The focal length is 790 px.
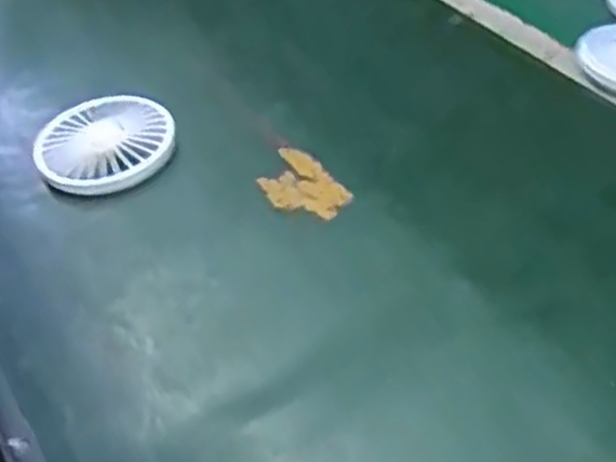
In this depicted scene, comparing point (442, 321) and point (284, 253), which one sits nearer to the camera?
point (442, 321)

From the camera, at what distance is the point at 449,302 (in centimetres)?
41.1

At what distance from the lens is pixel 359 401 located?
1.238ft

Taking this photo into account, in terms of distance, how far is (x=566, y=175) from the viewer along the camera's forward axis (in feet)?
1.542

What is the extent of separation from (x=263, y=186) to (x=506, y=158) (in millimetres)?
153

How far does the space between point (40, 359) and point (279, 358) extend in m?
0.123

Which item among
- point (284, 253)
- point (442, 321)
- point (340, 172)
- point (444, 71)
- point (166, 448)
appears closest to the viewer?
point (166, 448)

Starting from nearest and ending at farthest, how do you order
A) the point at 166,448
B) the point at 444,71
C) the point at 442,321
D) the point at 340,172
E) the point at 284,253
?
1. the point at 166,448
2. the point at 442,321
3. the point at 284,253
4. the point at 340,172
5. the point at 444,71

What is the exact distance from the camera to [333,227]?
46.3 centimetres

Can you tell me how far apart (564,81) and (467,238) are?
0.156 meters

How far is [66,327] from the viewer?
420 millimetres

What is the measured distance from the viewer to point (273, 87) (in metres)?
0.578

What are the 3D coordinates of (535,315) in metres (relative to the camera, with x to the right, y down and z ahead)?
(0.116, 0.043, 0.401)

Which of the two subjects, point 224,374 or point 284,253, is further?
point 284,253

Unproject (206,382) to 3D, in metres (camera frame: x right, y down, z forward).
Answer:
(-0.049, 0.074, 0.390)

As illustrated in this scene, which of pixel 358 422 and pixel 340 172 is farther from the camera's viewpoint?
pixel 340 172

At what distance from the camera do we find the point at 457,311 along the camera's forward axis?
1.338 ft

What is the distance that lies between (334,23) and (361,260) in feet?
0.946

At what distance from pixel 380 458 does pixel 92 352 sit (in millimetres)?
157

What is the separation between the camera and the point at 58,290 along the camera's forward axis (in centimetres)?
43.7

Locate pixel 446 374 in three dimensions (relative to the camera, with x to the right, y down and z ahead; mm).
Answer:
(67, 69, 382)

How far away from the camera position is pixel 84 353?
41.0cm

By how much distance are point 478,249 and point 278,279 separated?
0.113m
